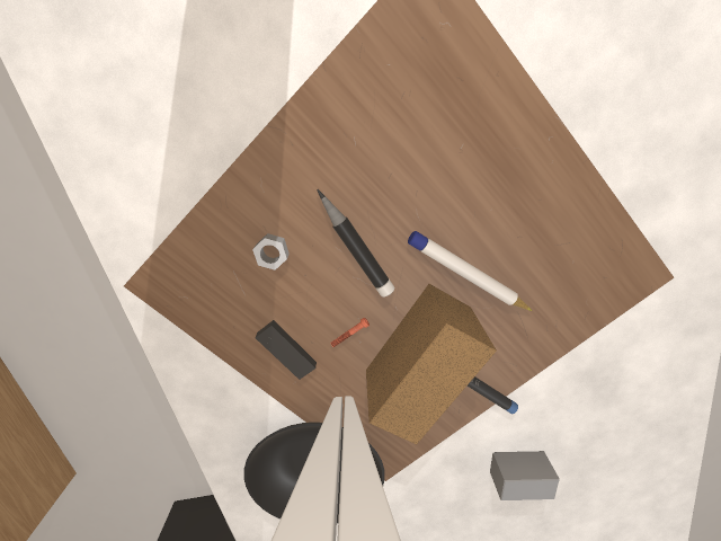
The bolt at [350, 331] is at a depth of 378 millimeters.
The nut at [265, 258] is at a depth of 347 millimeters.
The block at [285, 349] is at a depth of 379 millimeters.
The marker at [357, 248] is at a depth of 338 millimeters.
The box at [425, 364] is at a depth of 313 millimeters.
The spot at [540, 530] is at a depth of 503 millimeters.
